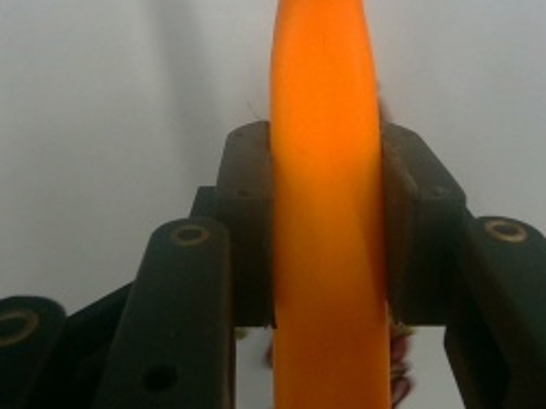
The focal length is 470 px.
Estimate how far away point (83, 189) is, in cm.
18.7
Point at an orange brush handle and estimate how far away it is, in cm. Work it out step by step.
Pixel: (332, 392)
Edge pixels: (274, 167), (378, 166)
Apparent size = sqrt((378 - 274)**2 + (167 - 166)**2) = 104 px
Physical size ~ 1.9 cm
Distance from the camera = focal length * physical size / apparent size = 470 * 1.9 / 104 = 8.6 cm
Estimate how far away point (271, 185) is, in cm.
8.0
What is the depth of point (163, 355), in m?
0.051
